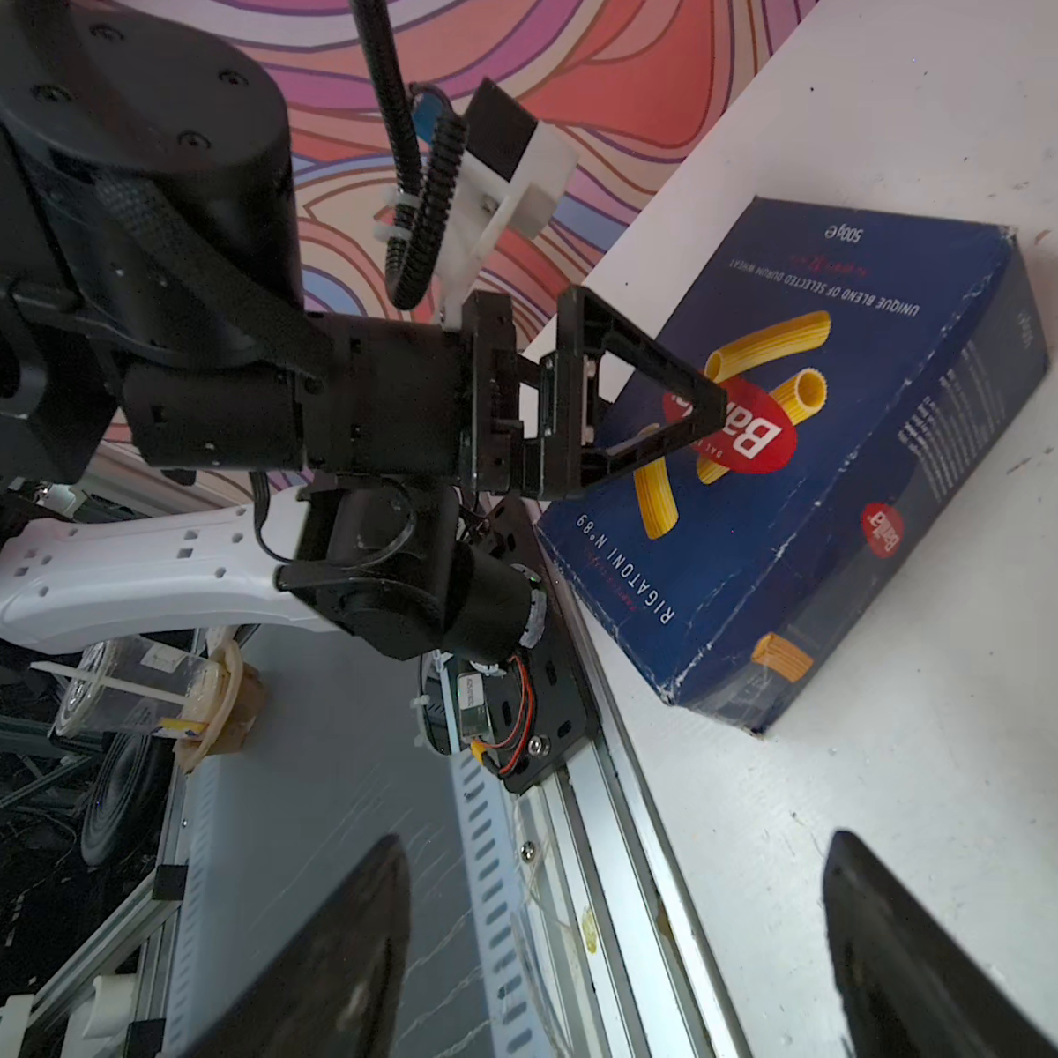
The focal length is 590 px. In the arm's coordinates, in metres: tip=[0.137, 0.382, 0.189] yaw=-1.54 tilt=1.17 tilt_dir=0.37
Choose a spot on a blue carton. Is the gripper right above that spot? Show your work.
Blue carton: at (860, 321)
Spot straight below the gripper: (907, 907)
Offset right in the picture ~ 0.053 m (measured parallel to the ground, though from here the point appears left of the landing spot)
Offset up in the picture ~ 0.178 m
Picture right, in the arm's axes = (cos(yaw), sin(yaw)) = (cos(-1.54), sin(-1.54)) = (0.031, -1.000)
Picture up, in the arm's axes = (-sin(yaw), cos(yaw)) = (1.000, 0.031)
Move = offset right * picture right + offset up * picture up = 0.053 * (0.031, -1.000) + 0.178 * (1.000, 0.031) = (0.180, -0.047) m
Target = tip + move = (0.137, 0.382) + (0.180, -0.047) = (0.317, 0.335) m
Length of the move = sqrt(0.180**2 + (-0.047)**2) = 0.186 m
Lined up (within 0.02 m)? 0.186 >= 0.02, so no
